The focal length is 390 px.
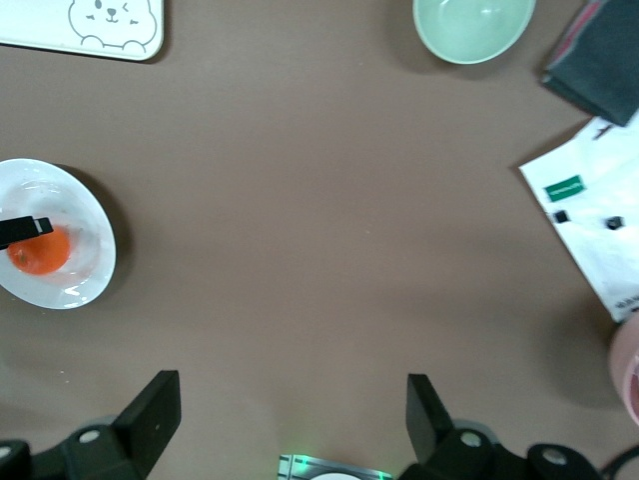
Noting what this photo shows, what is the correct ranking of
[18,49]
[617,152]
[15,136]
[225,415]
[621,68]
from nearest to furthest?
[621,68] → [617,152] → [18,49] → [15,136] → [225,415]

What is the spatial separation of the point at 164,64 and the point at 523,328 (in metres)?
0.610

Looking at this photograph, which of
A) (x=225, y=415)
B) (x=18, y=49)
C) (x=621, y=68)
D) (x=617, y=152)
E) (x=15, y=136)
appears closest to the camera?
(x=621, y=68)

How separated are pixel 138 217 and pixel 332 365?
0.368 meters

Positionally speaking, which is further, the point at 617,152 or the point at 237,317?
the point at 237,317

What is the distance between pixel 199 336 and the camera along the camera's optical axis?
61.1cm

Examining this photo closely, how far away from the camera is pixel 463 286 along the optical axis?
54.2 cm

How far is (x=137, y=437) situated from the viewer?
0.116m

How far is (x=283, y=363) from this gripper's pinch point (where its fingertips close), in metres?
0.468

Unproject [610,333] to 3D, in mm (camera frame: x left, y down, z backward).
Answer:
(-406, 129, -539)

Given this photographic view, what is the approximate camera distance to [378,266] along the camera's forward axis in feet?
1.794

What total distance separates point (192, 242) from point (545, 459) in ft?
1.753

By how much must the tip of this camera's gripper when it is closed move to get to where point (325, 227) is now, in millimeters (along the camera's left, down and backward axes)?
(-16, -79, -374)

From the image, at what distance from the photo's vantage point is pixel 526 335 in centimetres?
55.4

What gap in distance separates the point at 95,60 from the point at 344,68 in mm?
330

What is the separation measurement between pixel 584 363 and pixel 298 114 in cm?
53.9

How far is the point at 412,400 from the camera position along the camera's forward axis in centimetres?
13.7

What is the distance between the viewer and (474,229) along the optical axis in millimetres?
518

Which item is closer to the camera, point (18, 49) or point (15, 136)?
point (18, 49)

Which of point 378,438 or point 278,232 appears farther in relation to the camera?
point 378,438

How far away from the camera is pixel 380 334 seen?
1.893 ft

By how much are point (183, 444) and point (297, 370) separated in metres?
0.269

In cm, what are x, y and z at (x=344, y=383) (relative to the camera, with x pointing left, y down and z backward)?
(-3.6, 22.3, -60.9)

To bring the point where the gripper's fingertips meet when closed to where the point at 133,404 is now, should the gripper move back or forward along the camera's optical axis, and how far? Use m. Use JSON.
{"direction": "back", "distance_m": 0.041}

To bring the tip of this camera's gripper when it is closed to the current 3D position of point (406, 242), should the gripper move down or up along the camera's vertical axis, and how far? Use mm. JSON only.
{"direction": "up", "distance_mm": 59}

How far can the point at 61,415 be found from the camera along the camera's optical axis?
691 millimetres

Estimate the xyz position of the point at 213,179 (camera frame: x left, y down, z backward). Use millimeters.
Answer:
(151, -86, -535)
